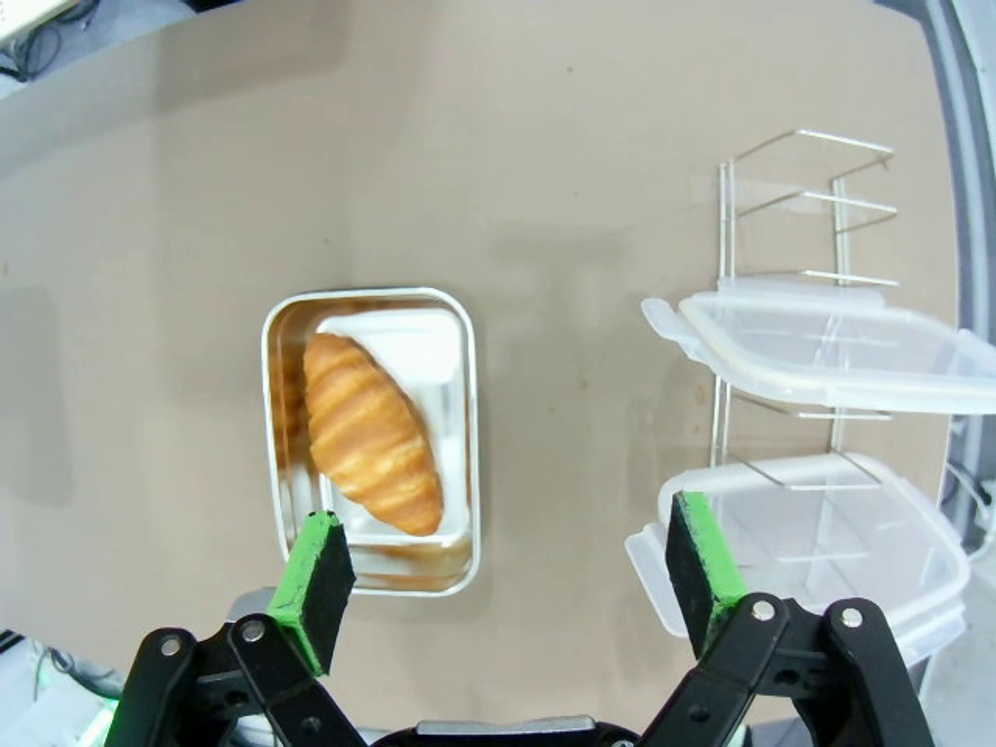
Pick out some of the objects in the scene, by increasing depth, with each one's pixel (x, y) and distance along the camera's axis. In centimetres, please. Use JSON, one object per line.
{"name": "clear plastic lid", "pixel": [780, 341], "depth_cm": 24.2}
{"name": "clear plastic container", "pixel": [816, 531], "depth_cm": 29.1}
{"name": "croissant", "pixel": [366, 434], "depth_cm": 32.9}
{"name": "white wire rack", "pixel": [850, 215], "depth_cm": 33.1}
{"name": "white metal tray", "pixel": [422, 336], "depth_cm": 36.3}

